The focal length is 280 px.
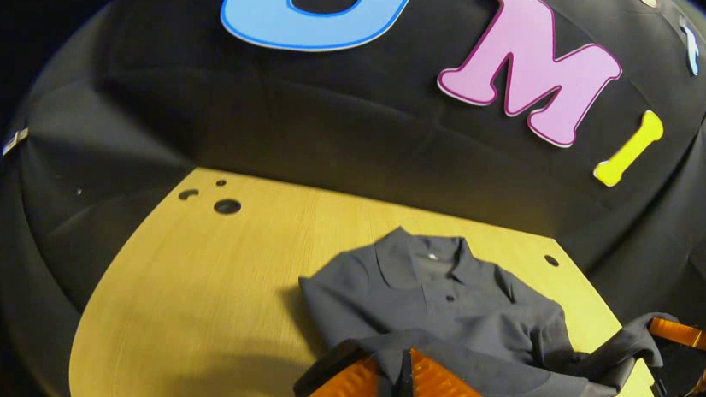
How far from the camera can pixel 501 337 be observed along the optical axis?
0.33 meters

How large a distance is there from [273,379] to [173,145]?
1.751ft

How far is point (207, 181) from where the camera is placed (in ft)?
1.84

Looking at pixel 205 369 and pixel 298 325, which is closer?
pixel 205 369

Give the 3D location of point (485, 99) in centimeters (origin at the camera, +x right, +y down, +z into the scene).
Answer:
(21.0, -19.6, 39.3)

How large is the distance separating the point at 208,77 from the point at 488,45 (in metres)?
0.46

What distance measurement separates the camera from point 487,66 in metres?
0.35

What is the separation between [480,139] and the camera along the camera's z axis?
45.7cm

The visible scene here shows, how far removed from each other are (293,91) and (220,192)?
282 mm

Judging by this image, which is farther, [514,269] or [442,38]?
[514,269]

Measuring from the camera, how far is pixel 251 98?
0.42 m

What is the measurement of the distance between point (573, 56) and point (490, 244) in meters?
0.53

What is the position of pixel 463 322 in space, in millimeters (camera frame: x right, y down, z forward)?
(168, 218, 357)

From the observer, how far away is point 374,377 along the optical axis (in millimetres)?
94

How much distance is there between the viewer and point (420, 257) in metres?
0.50

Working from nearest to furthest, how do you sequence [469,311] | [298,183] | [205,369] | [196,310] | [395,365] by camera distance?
1. [395,365]
2. [205,369]
3. [196,310]
4. [469,311]
5. [298,183]

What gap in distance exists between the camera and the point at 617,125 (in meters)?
0.39

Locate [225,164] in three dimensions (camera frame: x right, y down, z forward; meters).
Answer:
(-0.288, -0.093, 0.566)

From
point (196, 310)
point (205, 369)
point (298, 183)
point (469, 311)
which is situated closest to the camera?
point (205, 369)

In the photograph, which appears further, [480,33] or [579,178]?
[579,178]

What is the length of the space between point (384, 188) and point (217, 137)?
1.224 ft

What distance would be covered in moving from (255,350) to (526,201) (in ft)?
2.14

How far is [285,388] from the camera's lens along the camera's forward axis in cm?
22.5
